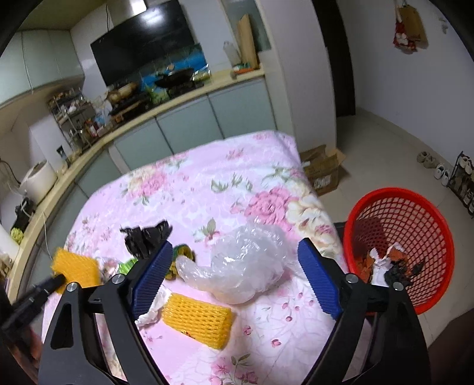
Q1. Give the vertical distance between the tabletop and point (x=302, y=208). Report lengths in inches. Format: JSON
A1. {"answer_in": 0.0}

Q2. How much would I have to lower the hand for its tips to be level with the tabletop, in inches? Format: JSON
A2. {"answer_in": 3.3}

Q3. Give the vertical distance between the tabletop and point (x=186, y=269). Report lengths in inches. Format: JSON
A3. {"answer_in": 2.3}

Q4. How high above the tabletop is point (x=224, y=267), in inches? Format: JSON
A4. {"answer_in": 2.4}

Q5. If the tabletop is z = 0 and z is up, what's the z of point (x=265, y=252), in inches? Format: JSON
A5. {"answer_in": 2.6}

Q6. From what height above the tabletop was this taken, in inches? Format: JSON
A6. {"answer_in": 7.6}

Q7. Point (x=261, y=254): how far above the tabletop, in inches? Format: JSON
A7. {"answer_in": 2.7}

